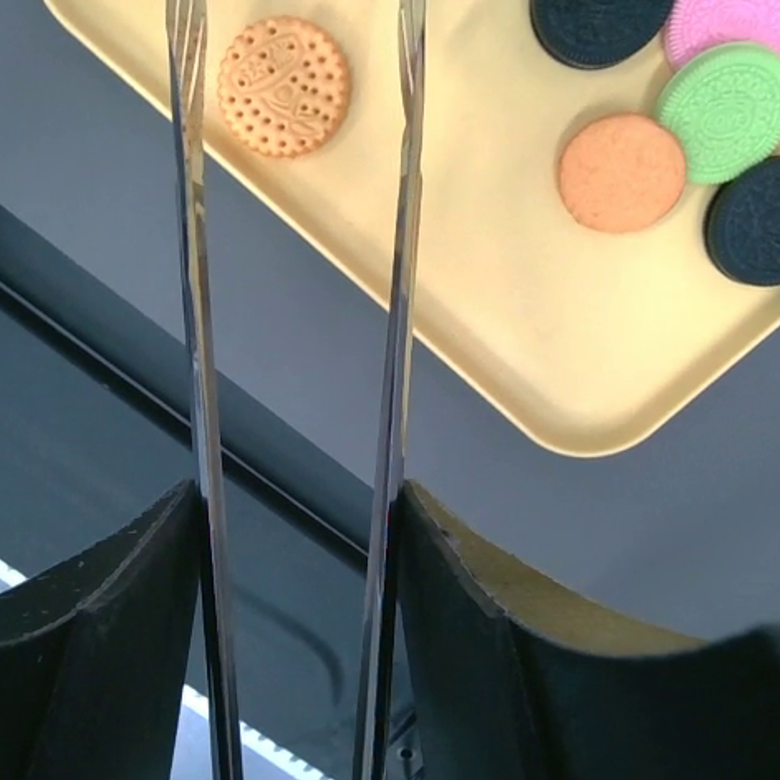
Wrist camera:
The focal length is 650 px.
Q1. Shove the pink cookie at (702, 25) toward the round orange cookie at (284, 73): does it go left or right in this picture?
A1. left

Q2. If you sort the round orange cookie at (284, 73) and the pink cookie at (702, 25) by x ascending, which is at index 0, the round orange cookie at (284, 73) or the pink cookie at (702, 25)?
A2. the round orange cookie

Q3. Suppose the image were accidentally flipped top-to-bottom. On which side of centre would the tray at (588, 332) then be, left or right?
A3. right

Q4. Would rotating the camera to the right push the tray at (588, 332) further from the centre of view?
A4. no

